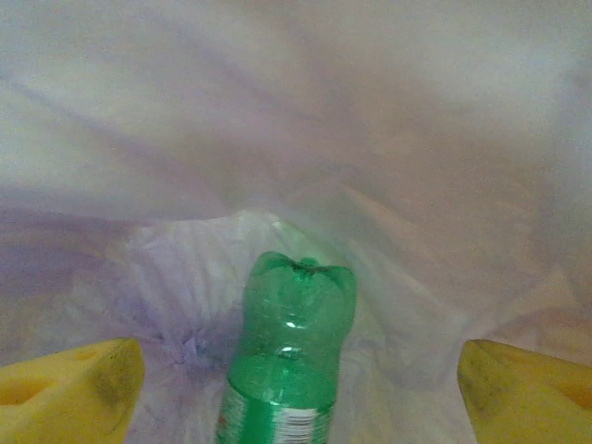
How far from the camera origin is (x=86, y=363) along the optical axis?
8.1cm

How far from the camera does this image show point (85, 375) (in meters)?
0.077
